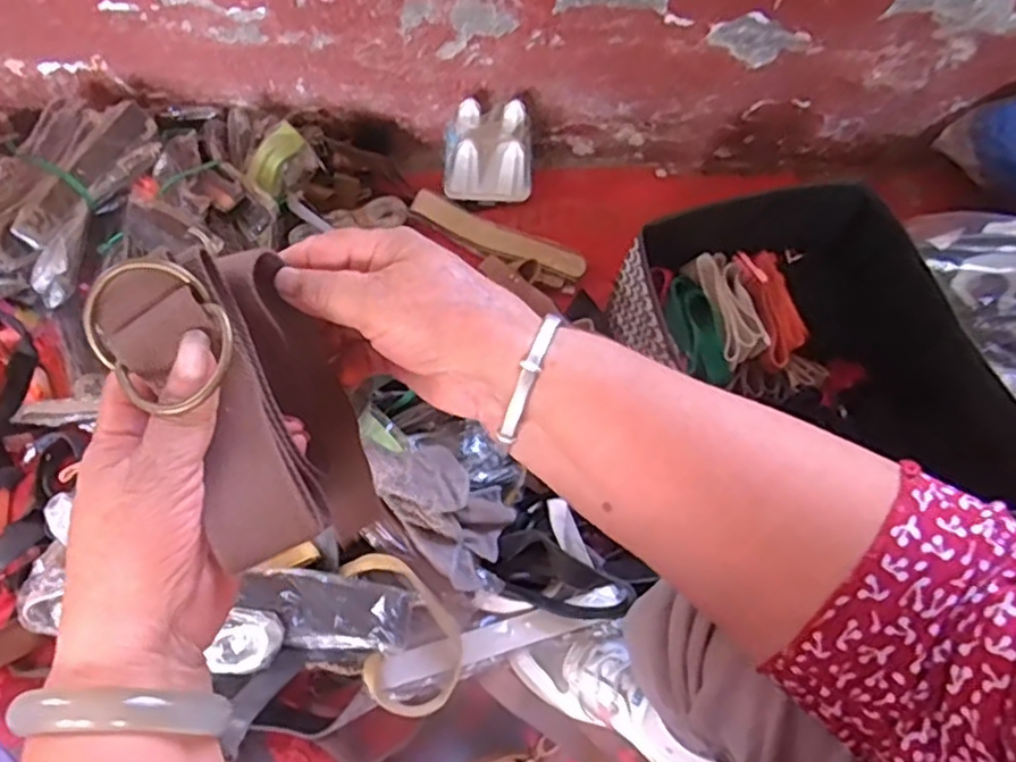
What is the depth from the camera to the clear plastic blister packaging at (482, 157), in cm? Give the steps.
Edge pixels: (473, 97), (473, 203)
Real span parallel to the image plane ≈ 14.6 cm
Span in the image = 203 - 97 = 106 px
Focal length ≈ 730 px
Depth = focal length · real span / span in the image = 730 · 14.6 / 106 = 100.5 cm
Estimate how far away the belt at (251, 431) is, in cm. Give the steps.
Edge pixels: (179, 256), (344, 541)
Real span parallel to the image plane ≈ 13.2 cm
Span in the image = √((344 - 179)² + (541 - 256)²) = 329 px
Depth = focal length · real span / span in the image = 730 · 13.2 / 329 = 29.3 cm
